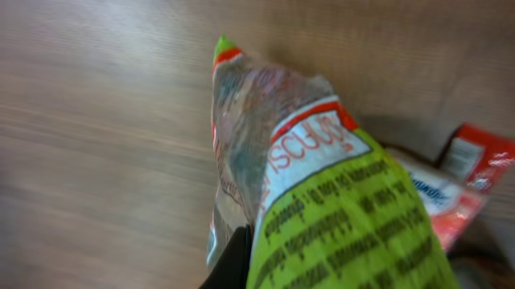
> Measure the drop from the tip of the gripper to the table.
~10.3 cm
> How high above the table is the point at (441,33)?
~0.0 cm
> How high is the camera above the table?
~18.2 cm
